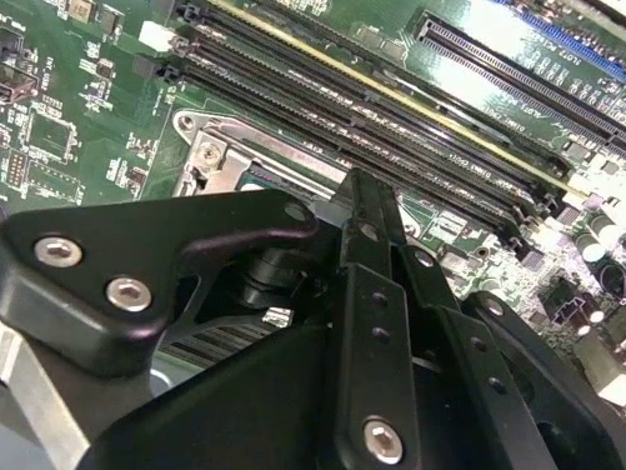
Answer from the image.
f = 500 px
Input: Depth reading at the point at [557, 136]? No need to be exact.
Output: 18 cm
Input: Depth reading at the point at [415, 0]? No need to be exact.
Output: 16 cm
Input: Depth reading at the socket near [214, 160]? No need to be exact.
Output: 18 cm
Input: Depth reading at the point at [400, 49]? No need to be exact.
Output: 16 cm
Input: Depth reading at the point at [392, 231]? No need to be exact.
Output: 13 cm
